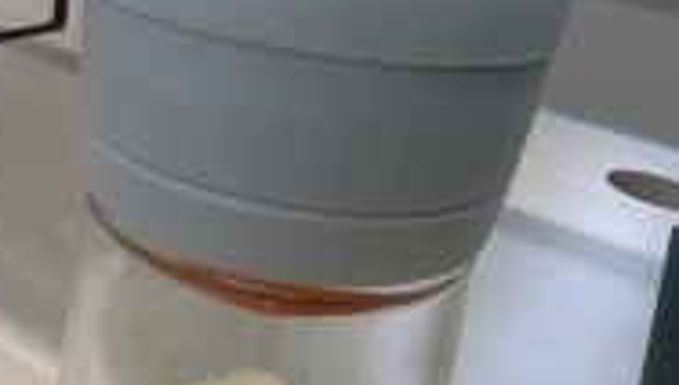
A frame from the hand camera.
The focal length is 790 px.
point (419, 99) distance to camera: 0.083m.
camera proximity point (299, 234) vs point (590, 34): Point (299, 234).
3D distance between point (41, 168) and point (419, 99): 0.282m.
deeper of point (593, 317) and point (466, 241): Point (593, 317).
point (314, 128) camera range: 0.082m.
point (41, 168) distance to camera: 0.329m.
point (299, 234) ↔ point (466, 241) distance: 0.022m.
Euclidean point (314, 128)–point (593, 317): 0.249m.
